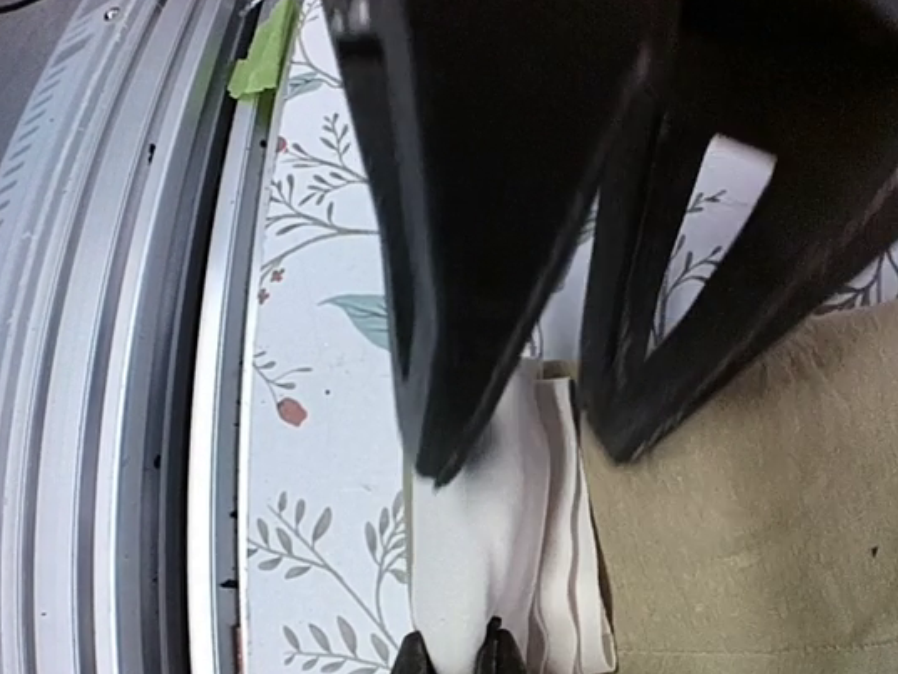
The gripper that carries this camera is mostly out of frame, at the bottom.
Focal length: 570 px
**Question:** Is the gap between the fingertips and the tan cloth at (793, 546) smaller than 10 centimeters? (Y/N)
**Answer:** Y.

